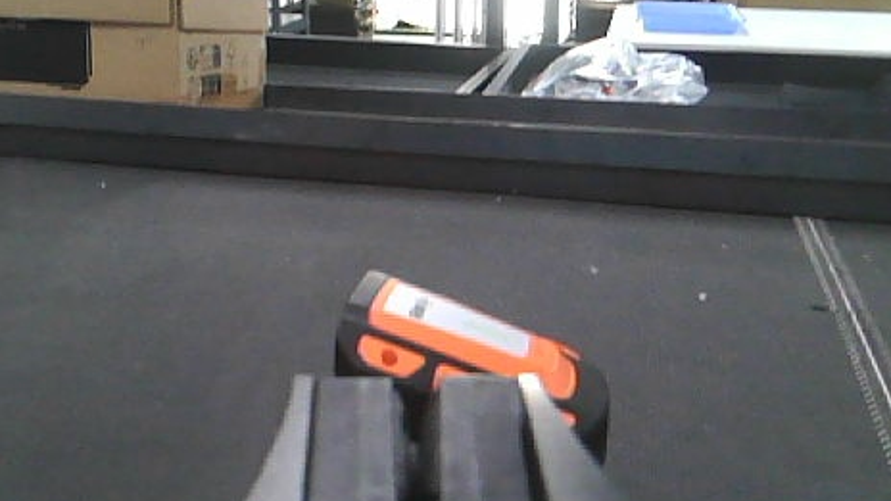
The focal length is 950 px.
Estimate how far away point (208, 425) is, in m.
0.609
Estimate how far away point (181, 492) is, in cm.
54.4
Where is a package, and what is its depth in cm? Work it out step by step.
Location: (603, 70)
Edge pixels: (547, 66), (700, 73)
Span in pixels = √((700 − 547)² + (73 − 66)²) = 153 px
Actual span ≈ 27.7 cm
Distance from the camera = focal length × actual span / span in pixels = 950 × 27.7 / 153 = 172.0 cm
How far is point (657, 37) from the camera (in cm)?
209.3
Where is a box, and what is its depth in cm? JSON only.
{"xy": [114, 2], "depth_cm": 108.6}
